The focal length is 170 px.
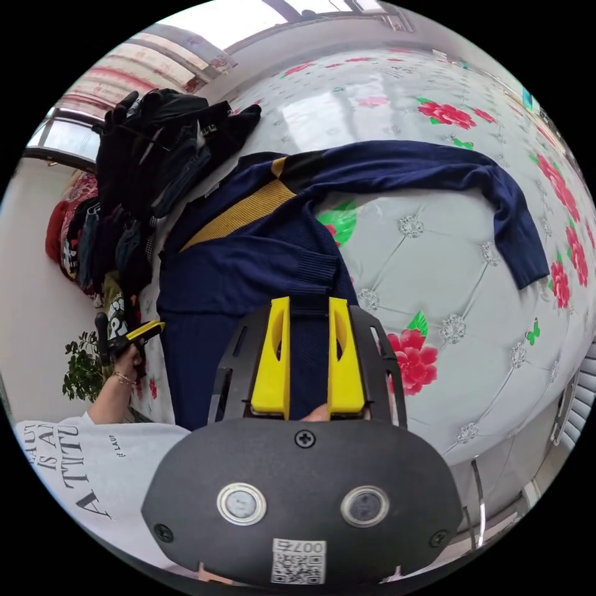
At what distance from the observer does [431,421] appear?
14.6 cm

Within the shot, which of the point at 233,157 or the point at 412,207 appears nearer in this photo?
the point at 412,207

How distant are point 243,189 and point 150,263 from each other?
1.868ft

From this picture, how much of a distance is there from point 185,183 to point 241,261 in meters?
0.466

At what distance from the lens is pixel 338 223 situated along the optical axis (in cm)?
23.3

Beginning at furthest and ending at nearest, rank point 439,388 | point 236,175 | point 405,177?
point 236,175 > point 405,177 > point 439,388

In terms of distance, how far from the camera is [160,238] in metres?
0.563

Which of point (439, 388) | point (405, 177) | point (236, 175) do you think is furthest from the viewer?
point (236, 175)

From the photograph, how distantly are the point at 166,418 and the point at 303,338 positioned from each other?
60.0 centimetres

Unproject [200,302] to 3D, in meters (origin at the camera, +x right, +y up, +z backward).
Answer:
(-0.218, 0.001, -0.350)

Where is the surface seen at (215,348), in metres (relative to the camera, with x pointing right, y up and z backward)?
(-0.165, -0.090, -0.313)

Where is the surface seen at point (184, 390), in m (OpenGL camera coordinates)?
(-0.290, -0.222, -0.352)

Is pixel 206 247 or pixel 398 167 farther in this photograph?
pixel 206 247

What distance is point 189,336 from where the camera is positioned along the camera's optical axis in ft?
1.177

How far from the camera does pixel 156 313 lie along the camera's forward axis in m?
0.483

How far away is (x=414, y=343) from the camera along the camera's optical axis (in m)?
0.175

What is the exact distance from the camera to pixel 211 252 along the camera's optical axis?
0.357m

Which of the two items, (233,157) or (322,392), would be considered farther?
(233,157)

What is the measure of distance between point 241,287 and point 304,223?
5.95 inches

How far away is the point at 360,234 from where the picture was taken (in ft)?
0.713

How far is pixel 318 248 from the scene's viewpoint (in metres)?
0.239

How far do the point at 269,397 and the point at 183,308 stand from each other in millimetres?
425

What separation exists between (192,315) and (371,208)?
0.413m
